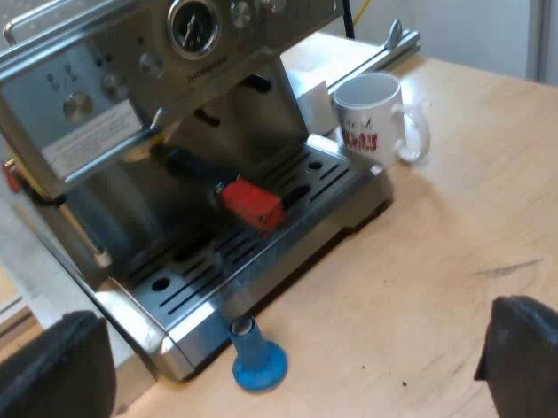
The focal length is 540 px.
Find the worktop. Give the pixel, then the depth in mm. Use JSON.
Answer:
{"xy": [455, 228], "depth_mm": 574}

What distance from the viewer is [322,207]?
1.854 feet

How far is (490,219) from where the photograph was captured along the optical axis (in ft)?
1.876

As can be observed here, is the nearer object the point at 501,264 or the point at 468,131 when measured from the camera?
the point at 501,264

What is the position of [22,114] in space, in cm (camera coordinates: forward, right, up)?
(34.5, -16.1, 5.9)

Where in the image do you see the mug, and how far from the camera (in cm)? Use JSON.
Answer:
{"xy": [371, 117], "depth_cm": 62.7}

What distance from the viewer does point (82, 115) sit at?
37.0 cm

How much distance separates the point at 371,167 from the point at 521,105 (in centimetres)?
25.6

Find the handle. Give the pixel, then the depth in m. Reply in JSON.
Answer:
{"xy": [191, 166], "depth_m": 0.422}

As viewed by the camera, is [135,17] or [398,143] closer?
[135,17]

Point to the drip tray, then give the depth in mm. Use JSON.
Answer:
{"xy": [326, 166], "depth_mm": 615}

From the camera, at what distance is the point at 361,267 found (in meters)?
0.564

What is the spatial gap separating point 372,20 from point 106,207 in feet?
4.662

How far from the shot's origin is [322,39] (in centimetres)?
101.1

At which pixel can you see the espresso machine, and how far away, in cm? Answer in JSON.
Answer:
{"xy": [109, 96], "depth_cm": 37.9}

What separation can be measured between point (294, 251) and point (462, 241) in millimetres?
175

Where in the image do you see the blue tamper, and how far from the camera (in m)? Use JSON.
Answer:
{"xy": [257, 356], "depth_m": 0.466}

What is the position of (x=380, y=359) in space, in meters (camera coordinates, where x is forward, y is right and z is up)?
(0.478, 0.090, -0.134)

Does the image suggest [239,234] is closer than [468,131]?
Yes

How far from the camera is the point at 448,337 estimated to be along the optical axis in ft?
1.566

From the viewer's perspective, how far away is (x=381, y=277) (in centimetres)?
54.7

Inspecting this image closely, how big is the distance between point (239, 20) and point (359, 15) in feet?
4.670

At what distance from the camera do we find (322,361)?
0.490 m
